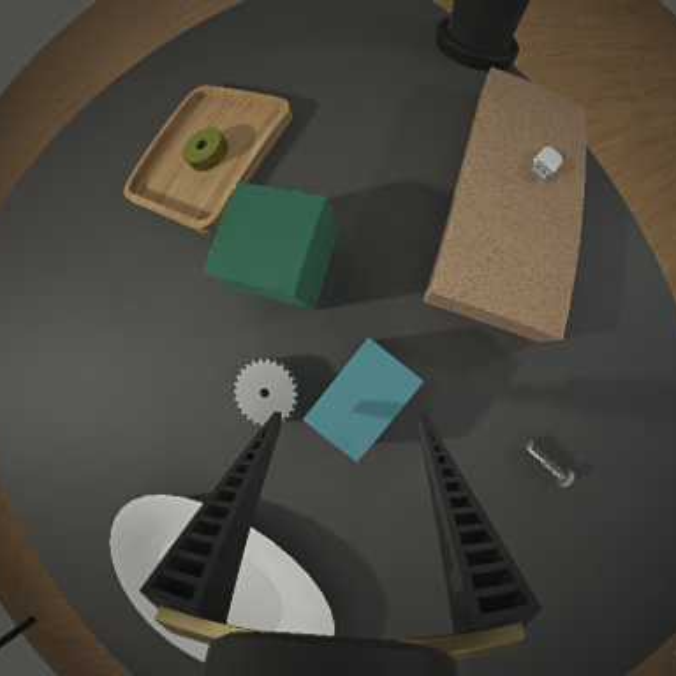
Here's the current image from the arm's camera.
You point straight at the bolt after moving 6 inches right and 3 inches down.
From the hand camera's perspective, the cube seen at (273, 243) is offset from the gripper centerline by 3 inches up.
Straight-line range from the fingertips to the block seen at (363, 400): 1 inch.
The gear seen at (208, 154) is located 9 inches from the end effector's fingertips.
